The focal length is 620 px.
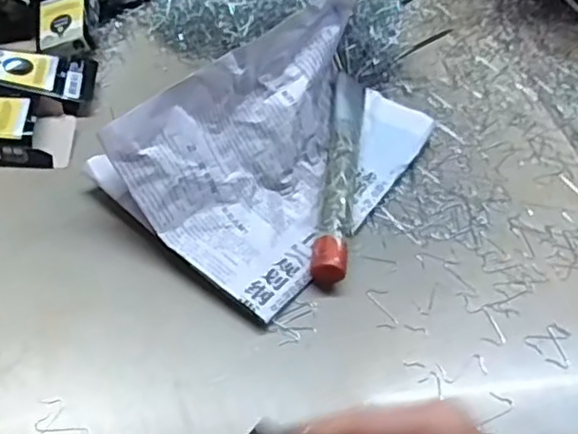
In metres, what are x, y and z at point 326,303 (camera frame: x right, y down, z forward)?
(0.027, 0.065, 0.467)

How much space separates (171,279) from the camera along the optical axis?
464mm

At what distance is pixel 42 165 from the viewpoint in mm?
509

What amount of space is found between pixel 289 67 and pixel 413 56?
0.744ft

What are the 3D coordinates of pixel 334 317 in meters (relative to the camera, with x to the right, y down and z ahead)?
(0.032, 0.075, 0.460)

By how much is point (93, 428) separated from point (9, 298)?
0.400 feet

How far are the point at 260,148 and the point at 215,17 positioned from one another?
18.9 cm

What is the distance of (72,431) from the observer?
14.33 inches

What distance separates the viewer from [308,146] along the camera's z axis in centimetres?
54.4

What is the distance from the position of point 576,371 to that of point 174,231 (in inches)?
12.04

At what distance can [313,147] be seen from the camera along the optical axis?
550mm

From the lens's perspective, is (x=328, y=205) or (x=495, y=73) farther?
(x=495, y=73)

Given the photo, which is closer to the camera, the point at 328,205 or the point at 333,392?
the point at 333,392

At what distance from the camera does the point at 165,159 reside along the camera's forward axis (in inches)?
17.91

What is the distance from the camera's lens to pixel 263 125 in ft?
1.67

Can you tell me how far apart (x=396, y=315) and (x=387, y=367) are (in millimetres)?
47

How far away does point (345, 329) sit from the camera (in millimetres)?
456

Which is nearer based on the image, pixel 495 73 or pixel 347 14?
pixel 347 14

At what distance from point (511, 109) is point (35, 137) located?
451 mm

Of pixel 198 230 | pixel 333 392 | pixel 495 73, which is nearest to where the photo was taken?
pixel 333 392

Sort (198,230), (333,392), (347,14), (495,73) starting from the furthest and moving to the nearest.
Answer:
(495,73), (347,14), (198,230), (333,392)

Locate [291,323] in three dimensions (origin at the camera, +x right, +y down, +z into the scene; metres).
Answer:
(0.001, 0.078, 0.451)

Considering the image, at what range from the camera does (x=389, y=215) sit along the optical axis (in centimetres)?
54.0
